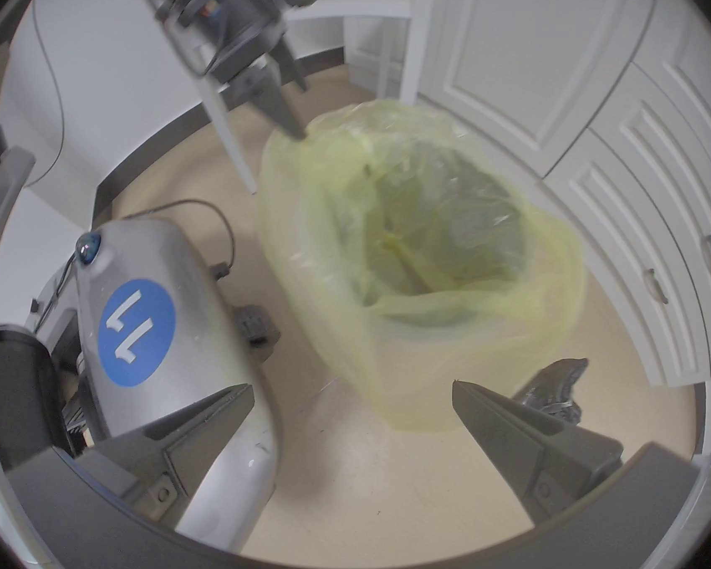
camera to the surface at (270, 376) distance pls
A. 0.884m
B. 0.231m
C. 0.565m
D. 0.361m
D
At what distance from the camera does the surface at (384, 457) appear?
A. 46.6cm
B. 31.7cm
B
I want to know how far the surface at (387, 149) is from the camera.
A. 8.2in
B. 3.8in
A
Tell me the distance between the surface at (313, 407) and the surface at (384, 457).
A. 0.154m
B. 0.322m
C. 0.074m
A
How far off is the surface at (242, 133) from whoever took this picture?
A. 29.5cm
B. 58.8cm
B
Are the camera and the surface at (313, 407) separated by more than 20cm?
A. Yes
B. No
A
